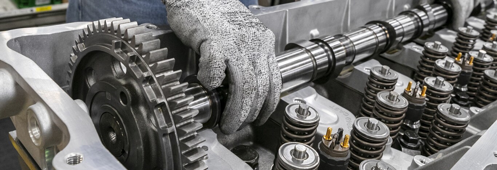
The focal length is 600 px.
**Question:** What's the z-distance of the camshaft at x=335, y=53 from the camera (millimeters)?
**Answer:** 1185 mm

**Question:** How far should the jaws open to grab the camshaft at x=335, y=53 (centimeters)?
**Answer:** 7.2 cm

